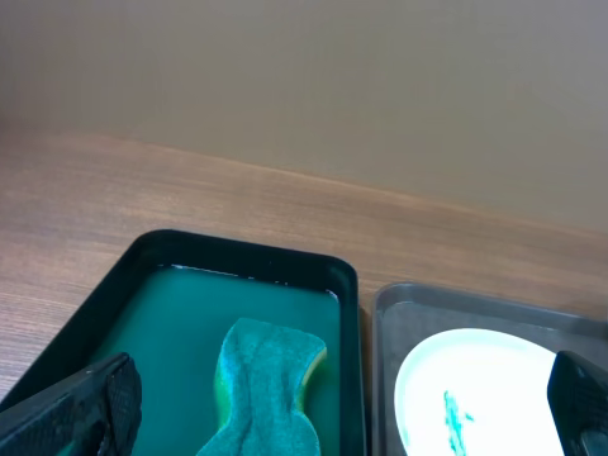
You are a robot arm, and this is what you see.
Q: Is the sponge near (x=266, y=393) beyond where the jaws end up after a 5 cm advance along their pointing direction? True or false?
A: True.
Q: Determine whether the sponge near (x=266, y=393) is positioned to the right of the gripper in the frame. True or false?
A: False.
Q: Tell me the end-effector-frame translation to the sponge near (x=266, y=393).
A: Left 4.6 cm, down 12.2 cm, forward 10.5 cm.
